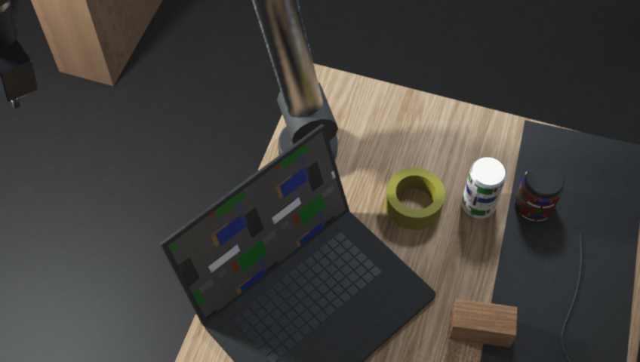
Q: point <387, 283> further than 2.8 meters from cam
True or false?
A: false
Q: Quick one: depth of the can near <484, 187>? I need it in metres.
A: 1.57 meters
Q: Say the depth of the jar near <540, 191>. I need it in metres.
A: 1.58 meters
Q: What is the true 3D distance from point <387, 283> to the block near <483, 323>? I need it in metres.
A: 0.19 meters
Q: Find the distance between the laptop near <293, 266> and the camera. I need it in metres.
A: 1.60 meters
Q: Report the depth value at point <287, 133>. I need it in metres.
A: 1.73 meters
